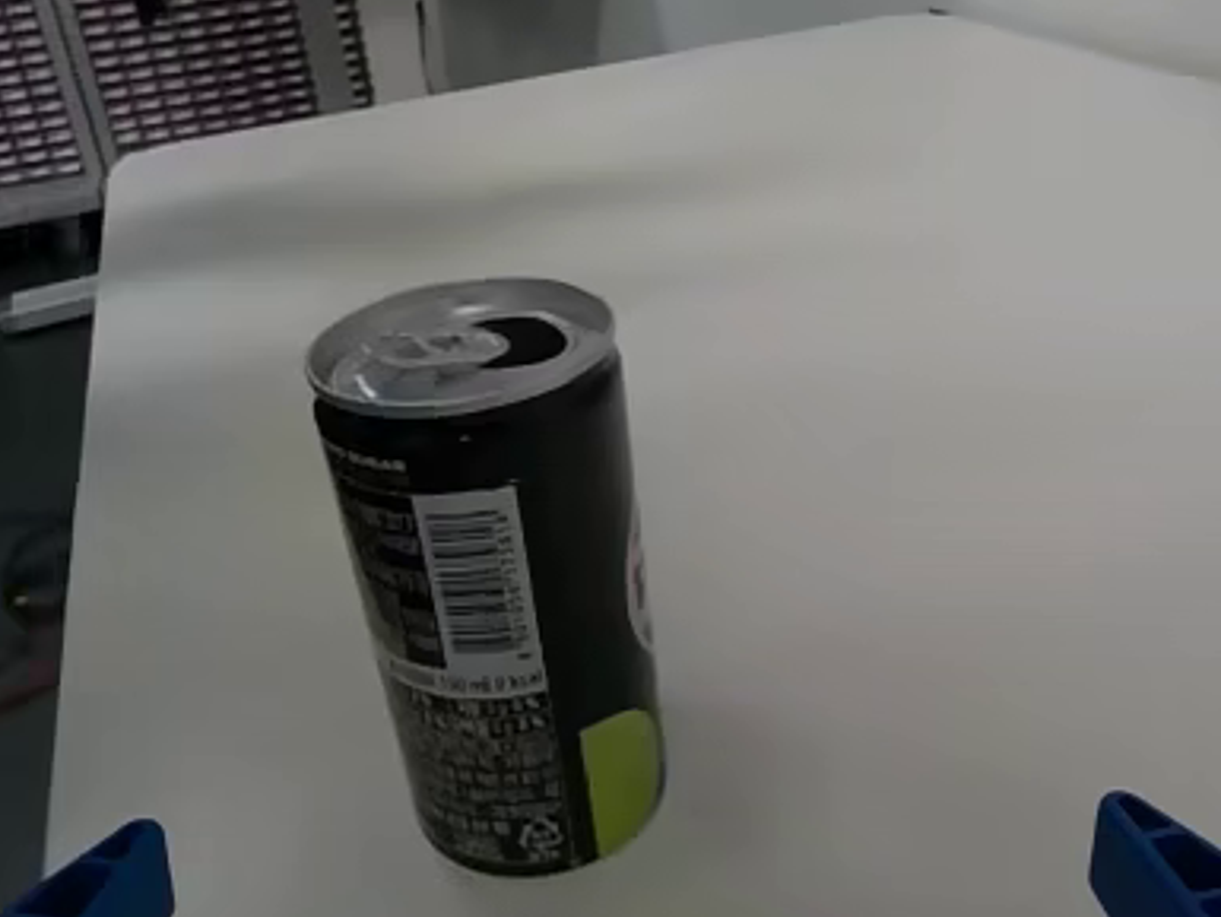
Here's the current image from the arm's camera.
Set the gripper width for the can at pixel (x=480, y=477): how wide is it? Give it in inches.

Best guess: 1.9 in.

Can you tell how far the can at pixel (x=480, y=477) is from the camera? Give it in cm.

Roughly 19.4 cm.

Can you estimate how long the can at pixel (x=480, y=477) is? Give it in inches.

My estimate is 4.4 in.

